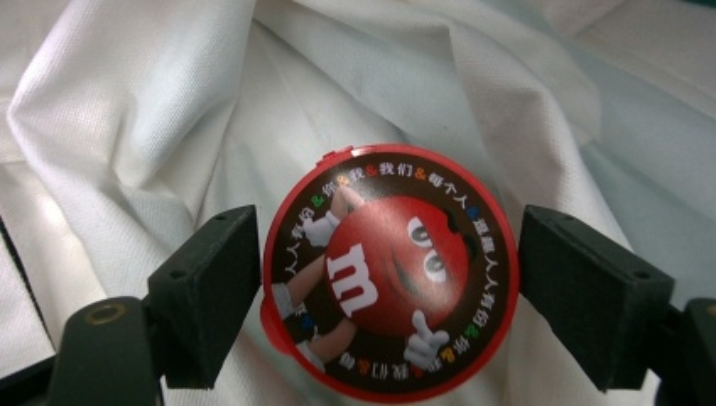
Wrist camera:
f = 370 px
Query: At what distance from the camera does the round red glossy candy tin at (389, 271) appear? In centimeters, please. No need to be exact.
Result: Around 9 centimeters.
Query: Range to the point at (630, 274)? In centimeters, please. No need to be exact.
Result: It's roughly 6 centimeters from the lens.
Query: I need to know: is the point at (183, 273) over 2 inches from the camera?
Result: yes
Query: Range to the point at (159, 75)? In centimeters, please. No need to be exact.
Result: It's about 14 centimeters away.
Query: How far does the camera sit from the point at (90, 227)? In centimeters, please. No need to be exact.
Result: The camera is 9 centimeters from the point at (90, 227).
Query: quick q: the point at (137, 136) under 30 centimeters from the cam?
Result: yes
